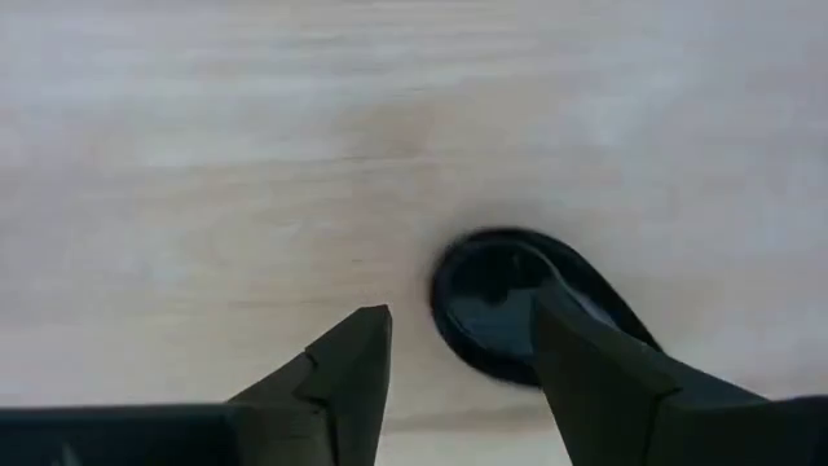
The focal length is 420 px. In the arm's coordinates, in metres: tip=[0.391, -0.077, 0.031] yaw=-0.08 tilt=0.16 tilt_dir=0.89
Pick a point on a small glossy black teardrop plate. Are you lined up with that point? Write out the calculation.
Small glossy black teardrop plate: pixel (498, 304)
Spot straight below the gripper: (438, 270)
Gap right in the image ≈ 0.021 m
Gap up in the image ≈ -0.011 m
Image right, in the arm's axes = (cos(yaw), sin(yaw)) = (cos(-0.08), sin(-0.08)) = (0.997, -0.080)
Image up, in the arm's axes = (-sin(yaw), cos(yaw)) = (0.080, 0.997)
Move = gap right × image right + gap up × image up = 0.021 × (0.997, -0.080) + (-0.011) × (0.080, 0.997) = (0.020, -0.013) m
Target = tip + move = (0.391, -0.077) + (0.020, -0.013) = (0.411, -0.090) m
Distance to move = √(0.020² + (-0.013)²) = 0.024 m
Lined up (within 0.02 m)? 0.024 ≥ 0.02, so no
